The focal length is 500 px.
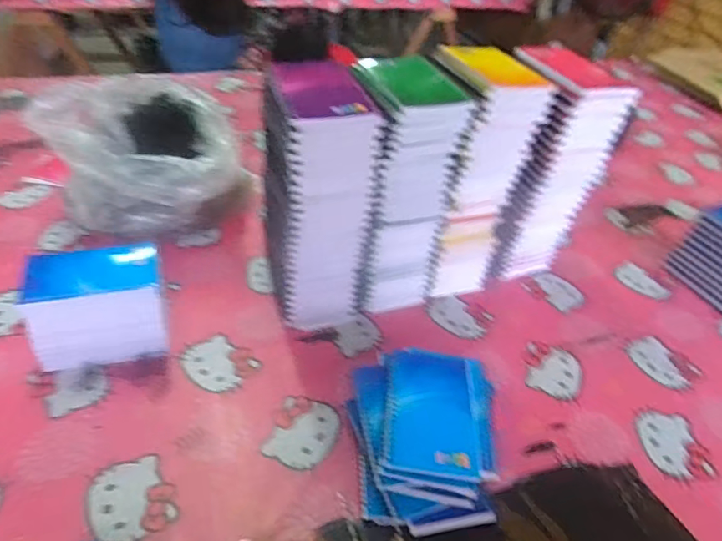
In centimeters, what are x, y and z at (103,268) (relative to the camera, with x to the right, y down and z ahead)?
(-28.2, -0.2, 53.6)

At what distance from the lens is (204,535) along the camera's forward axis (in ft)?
1.44

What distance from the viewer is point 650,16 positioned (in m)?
1.95

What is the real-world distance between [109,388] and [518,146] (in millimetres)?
543

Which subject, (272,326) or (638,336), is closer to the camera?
(272,326)

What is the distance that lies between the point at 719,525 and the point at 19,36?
2669 mm

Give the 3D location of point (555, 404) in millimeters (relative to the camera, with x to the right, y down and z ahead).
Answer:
(224, 155, 595)

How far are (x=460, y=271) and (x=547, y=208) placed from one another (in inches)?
5.77

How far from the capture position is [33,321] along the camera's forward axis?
1.631 ft

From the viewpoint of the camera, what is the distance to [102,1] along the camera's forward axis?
1.93 m

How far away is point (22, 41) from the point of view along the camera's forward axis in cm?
206.9

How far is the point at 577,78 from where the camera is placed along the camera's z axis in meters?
0.63

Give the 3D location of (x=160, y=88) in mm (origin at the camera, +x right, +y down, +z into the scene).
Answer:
(-301, -274, 741)

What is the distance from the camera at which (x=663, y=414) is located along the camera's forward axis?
0.60 metres

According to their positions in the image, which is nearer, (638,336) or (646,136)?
(638,336)

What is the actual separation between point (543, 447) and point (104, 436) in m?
0.46

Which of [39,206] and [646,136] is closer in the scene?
[39,206]

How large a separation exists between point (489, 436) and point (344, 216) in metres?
0.27

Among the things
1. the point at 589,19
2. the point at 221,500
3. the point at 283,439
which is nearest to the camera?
the point at 221,500

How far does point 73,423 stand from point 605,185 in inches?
38.43

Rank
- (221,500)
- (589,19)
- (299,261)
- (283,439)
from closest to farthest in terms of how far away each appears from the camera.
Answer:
(221,500) → (283,439) → (299,261) → (589,19)

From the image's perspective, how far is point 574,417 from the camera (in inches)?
23.07

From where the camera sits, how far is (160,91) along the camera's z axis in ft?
2.42
